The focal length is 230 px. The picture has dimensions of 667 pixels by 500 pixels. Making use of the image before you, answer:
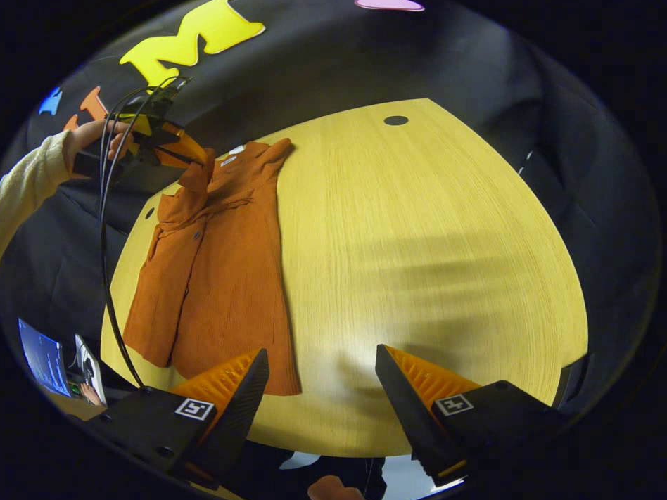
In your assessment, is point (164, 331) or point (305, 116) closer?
point (164, 331)

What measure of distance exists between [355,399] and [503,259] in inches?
9.47

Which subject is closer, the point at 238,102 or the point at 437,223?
the point at 437,223

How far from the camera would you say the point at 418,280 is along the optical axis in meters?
0.236

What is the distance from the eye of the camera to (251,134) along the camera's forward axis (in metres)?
0.556

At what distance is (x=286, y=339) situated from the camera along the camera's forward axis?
0.237 meters

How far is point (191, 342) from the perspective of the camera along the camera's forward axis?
26.6 cm

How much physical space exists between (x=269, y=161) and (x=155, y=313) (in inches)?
17.22

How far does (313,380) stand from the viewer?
0.209 m

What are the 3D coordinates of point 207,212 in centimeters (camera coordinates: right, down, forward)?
(-26.7, -9.4, 42.3)

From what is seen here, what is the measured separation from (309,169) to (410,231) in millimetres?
254

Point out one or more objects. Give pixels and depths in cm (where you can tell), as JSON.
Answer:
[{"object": "garment", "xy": [229, 264], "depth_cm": 33.0}, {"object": "lit screen", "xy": [43, 356]}, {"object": "cuff", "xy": [197, 174]}]

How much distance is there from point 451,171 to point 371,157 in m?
0.148

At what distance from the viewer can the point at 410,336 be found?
206 millimetres

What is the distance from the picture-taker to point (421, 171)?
1.052 ft

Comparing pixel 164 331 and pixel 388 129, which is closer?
pixel 164 331

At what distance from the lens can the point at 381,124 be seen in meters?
0.431

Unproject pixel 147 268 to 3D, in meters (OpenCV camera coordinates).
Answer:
(-0.465, 0.049, 0.421)
